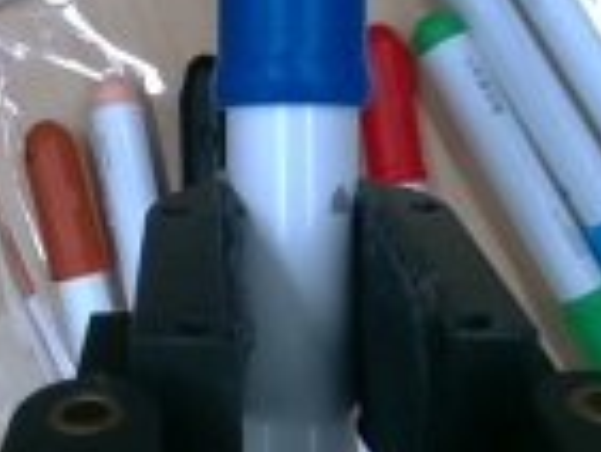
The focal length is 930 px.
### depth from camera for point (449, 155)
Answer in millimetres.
It's 277 mm away.

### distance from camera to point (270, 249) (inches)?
Its depth is about 4.1 in.

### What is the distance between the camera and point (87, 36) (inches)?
Somewhere near 10.8 in.

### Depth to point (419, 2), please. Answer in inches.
It's roughly 10.9 in from the lens.

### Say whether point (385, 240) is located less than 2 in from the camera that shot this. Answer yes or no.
No.

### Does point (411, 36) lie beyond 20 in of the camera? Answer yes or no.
No.

